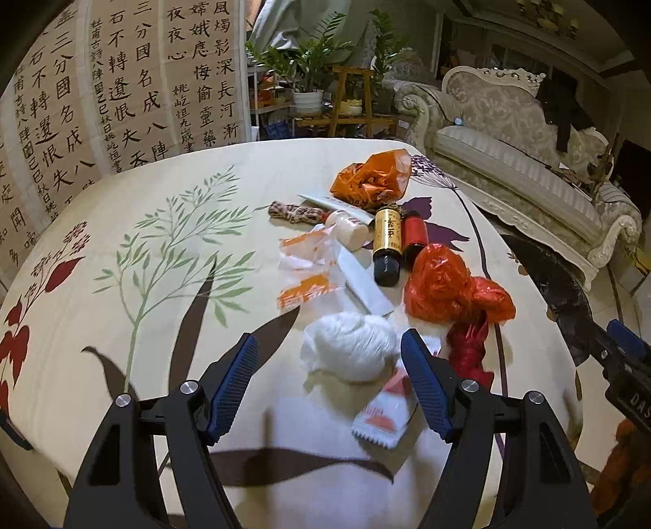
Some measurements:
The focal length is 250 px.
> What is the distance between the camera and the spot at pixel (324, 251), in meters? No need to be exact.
about 0.18 m
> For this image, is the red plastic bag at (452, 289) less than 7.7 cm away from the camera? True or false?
false
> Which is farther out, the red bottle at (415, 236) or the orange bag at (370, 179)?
the orange bag
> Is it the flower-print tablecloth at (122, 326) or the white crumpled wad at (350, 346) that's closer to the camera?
the white crumpled wad
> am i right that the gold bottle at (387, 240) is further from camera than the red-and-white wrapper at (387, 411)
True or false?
true
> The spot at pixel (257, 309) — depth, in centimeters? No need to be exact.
about 17 cm
